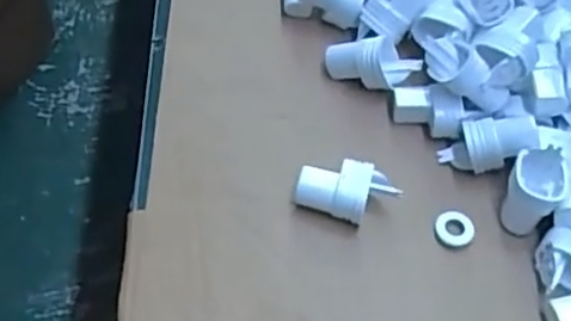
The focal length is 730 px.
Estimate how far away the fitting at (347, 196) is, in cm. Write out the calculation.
Endpoints: (305, 165), (398, 196)
Real size ≈ 6.1 cm
Apparent size = √((398 − 305)² + (196 − 165)²) = 98 px
Depth = focal length × real size ÷ apparent size = 730 × 6.1 ÷ 98 = 45.4 cm
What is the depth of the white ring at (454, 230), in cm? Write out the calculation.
Endpoints: (433, 230), (475, 230)
Real size ≈ 2.5 cm
Apparent size = 475 − 433 = 42 px
Depth = focal length × real size ÷ apparent size = 730 × 2.5 ÷ 42 = 43.5 cm
